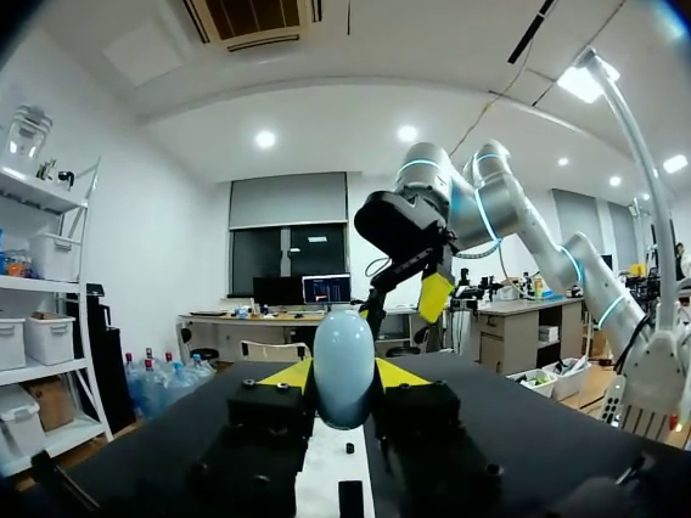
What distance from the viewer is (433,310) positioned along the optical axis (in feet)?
0.682

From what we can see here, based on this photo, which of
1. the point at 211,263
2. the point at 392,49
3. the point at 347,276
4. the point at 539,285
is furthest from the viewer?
the point at 211,263

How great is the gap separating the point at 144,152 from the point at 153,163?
18.8 cm

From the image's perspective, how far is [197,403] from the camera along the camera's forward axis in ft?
1.219

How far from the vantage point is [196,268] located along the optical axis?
273.3cm

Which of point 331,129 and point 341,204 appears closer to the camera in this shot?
point 331,129

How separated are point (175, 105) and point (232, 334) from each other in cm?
263.0

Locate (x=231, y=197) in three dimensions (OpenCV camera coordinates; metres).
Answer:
(-1.581, -0.863, 3.255)

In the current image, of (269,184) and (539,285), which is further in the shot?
(269,184)

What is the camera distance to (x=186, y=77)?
1316 millimetres

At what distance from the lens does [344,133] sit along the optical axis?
92.32 inches

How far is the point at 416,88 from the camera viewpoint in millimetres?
1661

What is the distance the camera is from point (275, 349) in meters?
1.452

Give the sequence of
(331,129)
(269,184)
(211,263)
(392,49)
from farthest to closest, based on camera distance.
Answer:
1. (269,184)
2. (211,263)
3. (331,129)
4. (392,49)

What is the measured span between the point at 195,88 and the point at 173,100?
27.9cm

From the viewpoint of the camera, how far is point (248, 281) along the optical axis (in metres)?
3.131

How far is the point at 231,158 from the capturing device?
2.616 meters

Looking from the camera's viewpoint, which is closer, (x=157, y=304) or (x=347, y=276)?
(x=157, y=304)

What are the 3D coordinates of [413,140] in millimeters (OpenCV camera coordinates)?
(720, -1266, 2459)

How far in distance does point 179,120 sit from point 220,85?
1.920 feet

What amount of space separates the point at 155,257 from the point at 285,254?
5.325 feet

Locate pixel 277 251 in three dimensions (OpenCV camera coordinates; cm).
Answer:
(-86.5, -10.3, 320.9)

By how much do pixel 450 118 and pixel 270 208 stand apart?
241.8 cm
